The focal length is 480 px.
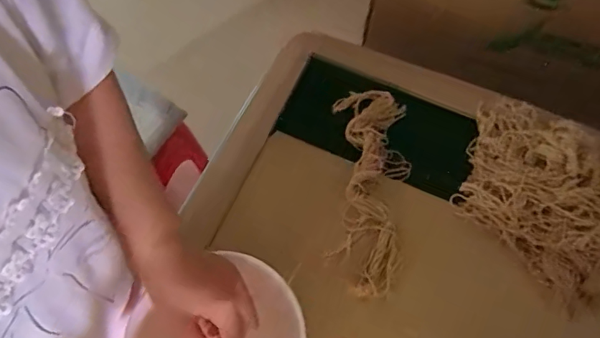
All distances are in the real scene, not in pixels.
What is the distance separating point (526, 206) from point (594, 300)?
13.9 centimetres

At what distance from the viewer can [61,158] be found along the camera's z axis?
0.985 feet

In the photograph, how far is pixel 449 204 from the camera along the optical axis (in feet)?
2.028

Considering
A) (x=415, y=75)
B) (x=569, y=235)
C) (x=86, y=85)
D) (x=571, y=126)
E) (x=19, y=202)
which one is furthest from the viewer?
(x=415, y=75)

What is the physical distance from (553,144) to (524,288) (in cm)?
18.1

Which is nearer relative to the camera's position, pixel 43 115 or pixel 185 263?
pixel 43 115

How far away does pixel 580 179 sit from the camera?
53.6cm

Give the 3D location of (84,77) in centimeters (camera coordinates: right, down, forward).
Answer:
(-17.0, -7.3, 37.8)

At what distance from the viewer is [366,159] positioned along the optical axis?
2.043 ft

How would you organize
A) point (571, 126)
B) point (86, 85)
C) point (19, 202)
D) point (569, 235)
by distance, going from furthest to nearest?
point (571, 126) > point (569, 235) > point (86, 85) > point (19, 202)

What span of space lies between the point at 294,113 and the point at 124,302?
44.8 cm

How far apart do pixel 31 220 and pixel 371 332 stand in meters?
0.420

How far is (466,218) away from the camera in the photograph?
61.2cm

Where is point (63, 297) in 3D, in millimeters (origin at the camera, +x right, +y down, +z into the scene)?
(-160, 87, 324)

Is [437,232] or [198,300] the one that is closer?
[198,300]

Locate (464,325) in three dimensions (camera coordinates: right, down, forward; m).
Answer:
(0.206, 0.195, 0.599)

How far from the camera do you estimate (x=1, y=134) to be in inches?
10.23

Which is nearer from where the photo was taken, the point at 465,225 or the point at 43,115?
the point at 43,115

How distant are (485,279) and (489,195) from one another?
0.108 m

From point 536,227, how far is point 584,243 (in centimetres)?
5.0

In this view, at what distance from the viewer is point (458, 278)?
0.610 metres

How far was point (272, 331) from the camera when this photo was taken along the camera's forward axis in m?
0.434

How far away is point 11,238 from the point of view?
0.892ft
